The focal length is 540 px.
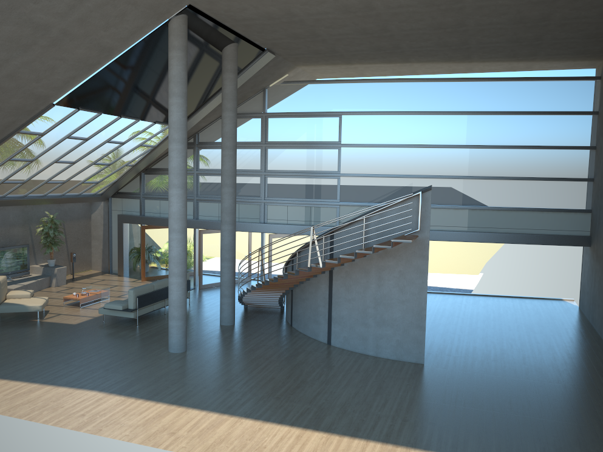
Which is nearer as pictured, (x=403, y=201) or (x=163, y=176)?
(x=403, y=201)

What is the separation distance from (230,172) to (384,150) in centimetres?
522

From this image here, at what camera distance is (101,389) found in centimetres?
931

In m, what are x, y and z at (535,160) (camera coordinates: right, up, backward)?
(6.71, 1.88, -15.46)

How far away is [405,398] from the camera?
9.20 metres

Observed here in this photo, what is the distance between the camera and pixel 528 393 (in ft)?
31.3

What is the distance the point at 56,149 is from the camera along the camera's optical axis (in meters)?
14.1

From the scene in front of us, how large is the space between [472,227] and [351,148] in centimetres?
426

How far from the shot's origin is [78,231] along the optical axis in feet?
66.2

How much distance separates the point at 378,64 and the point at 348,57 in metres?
1.28

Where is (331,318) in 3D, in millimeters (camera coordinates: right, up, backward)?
(678, -2075, -12022)

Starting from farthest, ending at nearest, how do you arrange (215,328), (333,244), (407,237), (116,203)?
1. (116,203)
2. (215,328)
3. (333,244)
4. (407,237)

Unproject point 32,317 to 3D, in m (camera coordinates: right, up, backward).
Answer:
(-6.97, -2.36, -13.94)

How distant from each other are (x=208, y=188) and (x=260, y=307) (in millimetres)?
4773

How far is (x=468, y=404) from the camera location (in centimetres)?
900

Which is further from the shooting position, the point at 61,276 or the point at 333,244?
the point at 61,276

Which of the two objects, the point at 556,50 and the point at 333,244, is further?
the point at 556,50

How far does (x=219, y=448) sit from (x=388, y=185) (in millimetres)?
10493

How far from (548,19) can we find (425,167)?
5593 millimetres

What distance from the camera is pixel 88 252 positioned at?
2076 centimetres

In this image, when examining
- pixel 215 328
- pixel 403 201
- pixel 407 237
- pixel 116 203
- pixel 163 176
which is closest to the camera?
pixel 407 237

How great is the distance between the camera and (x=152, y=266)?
1914 cm

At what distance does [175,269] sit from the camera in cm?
1118
